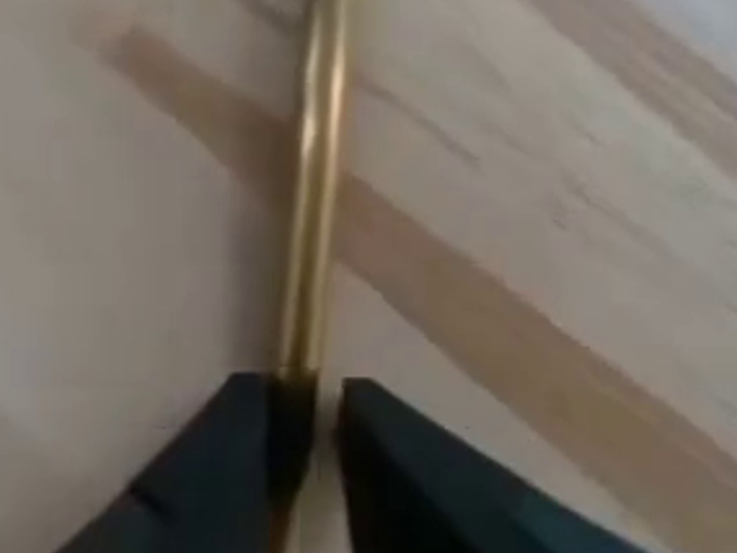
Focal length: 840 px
1. Quick one: depth of point <702, 489>?
Approx. 10.4 cm
2. Tell me how far into the scene point <521, 339> sits, measured from the camera.
Approx. 9.9 cm
3. What's the distance to point <433, 500> from the camera position?
Approx. 7.4 cm
4. Say the depth of point <42, 236>.
Approx. 8.7 cm
5. I'd like the distance from the camera to point <477, 365>.
Approx. 9.8 cm
